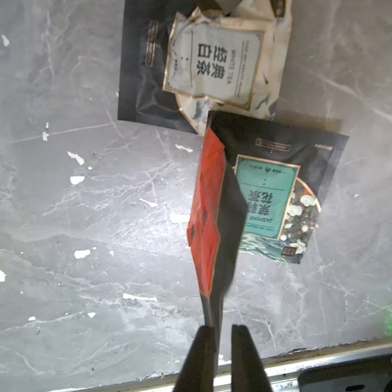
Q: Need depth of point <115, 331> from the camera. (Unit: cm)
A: 22.2 cm.
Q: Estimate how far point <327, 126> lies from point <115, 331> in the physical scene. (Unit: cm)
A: 21.4 cm.
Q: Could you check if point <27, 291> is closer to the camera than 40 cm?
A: Yes.
